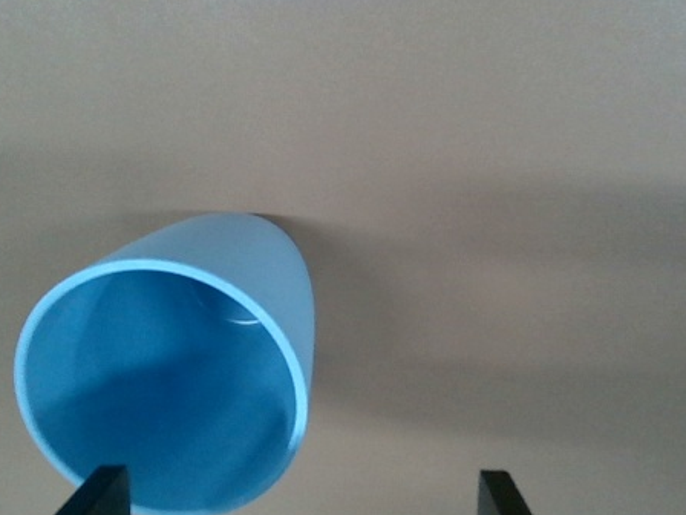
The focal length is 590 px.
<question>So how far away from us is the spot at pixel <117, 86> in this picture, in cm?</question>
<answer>23.3</answer>
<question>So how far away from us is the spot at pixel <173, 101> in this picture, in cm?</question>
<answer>23.4</answer>
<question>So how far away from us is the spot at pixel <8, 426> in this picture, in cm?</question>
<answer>28.4</answer>
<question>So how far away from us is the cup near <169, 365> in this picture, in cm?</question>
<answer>22.2</answer>
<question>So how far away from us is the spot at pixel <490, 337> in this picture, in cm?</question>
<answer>25.7</answer>
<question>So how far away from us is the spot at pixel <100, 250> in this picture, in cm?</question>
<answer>25.4</answer>
